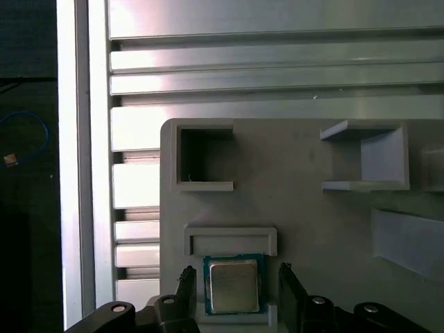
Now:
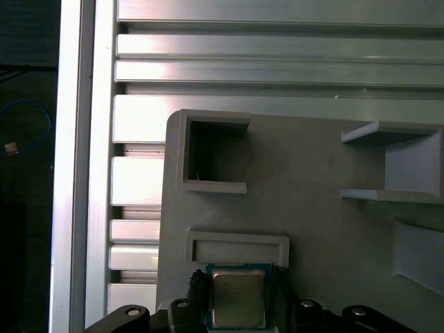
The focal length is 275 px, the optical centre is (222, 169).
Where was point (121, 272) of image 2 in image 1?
[126, 269]
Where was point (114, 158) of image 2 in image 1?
[114, 166]
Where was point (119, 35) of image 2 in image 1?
[112, 53]
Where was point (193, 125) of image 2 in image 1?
[183, 132]
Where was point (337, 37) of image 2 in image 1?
[312, 42]
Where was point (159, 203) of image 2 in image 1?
[157, 204]
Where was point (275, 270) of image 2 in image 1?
[265, 258]
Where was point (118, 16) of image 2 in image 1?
[110, 35]
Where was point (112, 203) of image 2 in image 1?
[115, 207]
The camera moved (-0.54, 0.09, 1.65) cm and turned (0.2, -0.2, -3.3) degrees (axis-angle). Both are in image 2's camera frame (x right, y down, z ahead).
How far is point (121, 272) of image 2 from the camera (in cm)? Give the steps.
Same point in image 1: (126, 269)
Lens distortion: small
Corrected for the turn = (126, 269) rotated by (-0.2, 0.2, 3.3) degrees = (121, 264)
Shift in y = 264 - 272 = -8 px, too small to triangulate
Depth ~ 17.4 cm
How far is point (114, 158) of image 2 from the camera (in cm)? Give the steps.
Same point in image 1: (114, 166)
Lens distortion: small
Corrected for the turn = (114, 166) rotated by (-0.2, 0.2, 3.3) degrees = (115, 161)
Shift in y = 161 - 158 = 3 px, too small to triangulate
Depth ~ 17.4 cm
